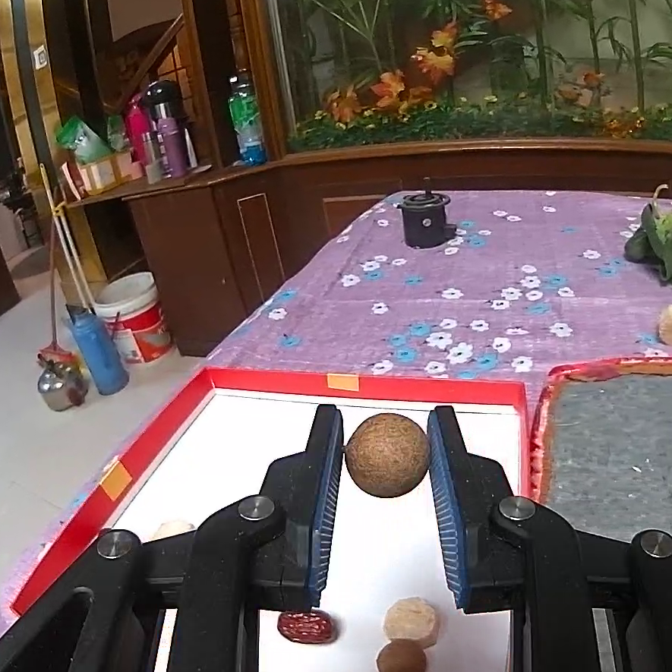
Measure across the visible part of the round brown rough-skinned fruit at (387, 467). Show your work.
Physical size ~ 2.1 cm
Edges: (387, 412), (387, 498)
Size in the image = 498 - 412 = 86 px
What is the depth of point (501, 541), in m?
0.073
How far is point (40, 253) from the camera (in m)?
3.491
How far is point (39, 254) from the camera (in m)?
3.463
